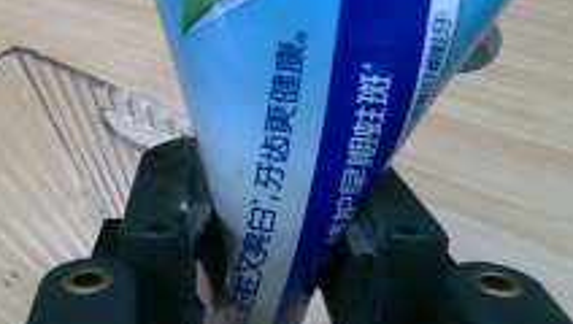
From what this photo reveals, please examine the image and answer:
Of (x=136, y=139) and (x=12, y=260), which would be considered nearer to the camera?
(x=136, y=139)

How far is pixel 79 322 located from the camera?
61 millimetres

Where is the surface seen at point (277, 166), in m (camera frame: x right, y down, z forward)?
(-0.001, 0.000, 0.073)

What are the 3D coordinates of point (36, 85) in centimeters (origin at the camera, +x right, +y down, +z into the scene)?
(-6.8, -2.1, 15.4)

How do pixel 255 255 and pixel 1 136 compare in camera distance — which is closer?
pixel 255 255

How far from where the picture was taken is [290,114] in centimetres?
7.0

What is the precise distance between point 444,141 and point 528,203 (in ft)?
0.138

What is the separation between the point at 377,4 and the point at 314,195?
24mm

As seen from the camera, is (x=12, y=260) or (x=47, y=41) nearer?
(x=12, y=260)

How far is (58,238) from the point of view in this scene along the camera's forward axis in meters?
0.198

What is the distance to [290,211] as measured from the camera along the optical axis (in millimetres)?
76

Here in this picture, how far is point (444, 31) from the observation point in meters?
0.066

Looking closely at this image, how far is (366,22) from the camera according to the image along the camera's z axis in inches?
2.54

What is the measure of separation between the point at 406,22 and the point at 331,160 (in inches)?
0.71

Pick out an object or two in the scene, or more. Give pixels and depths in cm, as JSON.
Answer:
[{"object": "toothpaste tube", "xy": [314, 49], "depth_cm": 6.6}]

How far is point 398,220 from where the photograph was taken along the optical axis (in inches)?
3.16

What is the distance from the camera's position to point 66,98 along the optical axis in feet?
0.497

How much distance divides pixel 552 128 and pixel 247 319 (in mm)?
226
